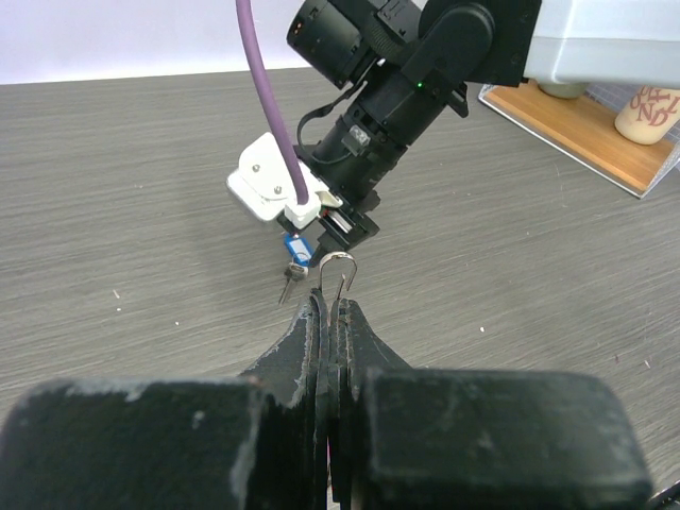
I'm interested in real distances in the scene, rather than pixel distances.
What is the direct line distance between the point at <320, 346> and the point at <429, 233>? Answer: about 16.8 inches
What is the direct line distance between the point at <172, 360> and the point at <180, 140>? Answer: about 11.7 inches
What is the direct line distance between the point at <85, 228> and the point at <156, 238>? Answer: about 2.8 inches
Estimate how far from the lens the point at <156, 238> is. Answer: about 17.1 inches
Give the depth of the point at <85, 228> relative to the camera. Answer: about 16.8 inches
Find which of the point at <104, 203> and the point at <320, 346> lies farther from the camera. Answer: the point at <104, 203>
